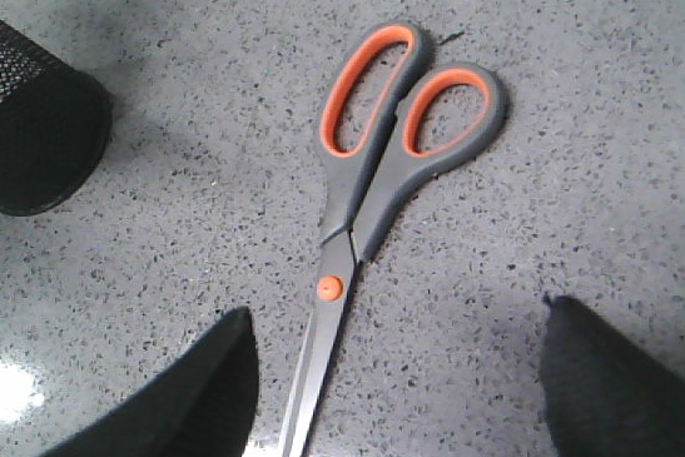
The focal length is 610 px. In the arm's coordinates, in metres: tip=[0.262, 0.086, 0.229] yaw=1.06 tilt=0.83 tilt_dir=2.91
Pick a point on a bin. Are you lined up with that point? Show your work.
Bin: pixel (41, 134)
Where the gripper would land, going straight down: (503, 398)
Offset right in the picture ≈ -0.201 m
Offset up in the picture ≈ 0.127 m
Picture right, in the arm's axes = (cos(yaw), sin(yaw)) = (cos(1.06), sin(1.06)) = (0.489, 0.872)
Picture up, in the arm's axes = (-sin(yaw), cos(yaw)) = (-0.872, 0.489)
Move = offset right × picture right + offset up × picture up = -0.201 × (0.489, 0.872) + 0.127 × (-0.872, 0.489) = (-0.209, -0.113) m
Goal = tip + move = (0.262, 0.086) + (-0.209, -0.113) = (0.053, -0.027) m
Distance to move = √((-0.209)² + (-0.113)²) = 0.238 m
Lined up (within 0.02 m)? 0.238 ≥ 0.02, so no
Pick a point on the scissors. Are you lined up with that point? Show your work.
Scissors: pixel (361, 220)
Where the gripper would land, going straight down: (503, 398)
Offset right in the picture ≈ -0.049 m
Offset up in the picture ≈ 0.070 m
Picture right, in the arm's axes = (cos(yaw), sin(yaw)) = (cos(1.06), sin(1.06)) = (0.489, 0.872)
Picture up, in the arm's axes = (-sin(yaw), cos(yaw)) = (-0.872, 0.489)
Move = offset right × picture right + offset up × picture up = -0.049 × (0.489, 0.872) + 0.070 × (-0.872, 0.489) = (-0.085, -0.008) m
Goal = tip + move = (0.262, 0.086) + (-0.085, -0.008) = (0.177, 0.078) m
Distance to move = √((-0.085)² + (-0.008)²) = 0.085 m
Lined up (within 0.02 m)? 0.085 ≥ 0.02, so no
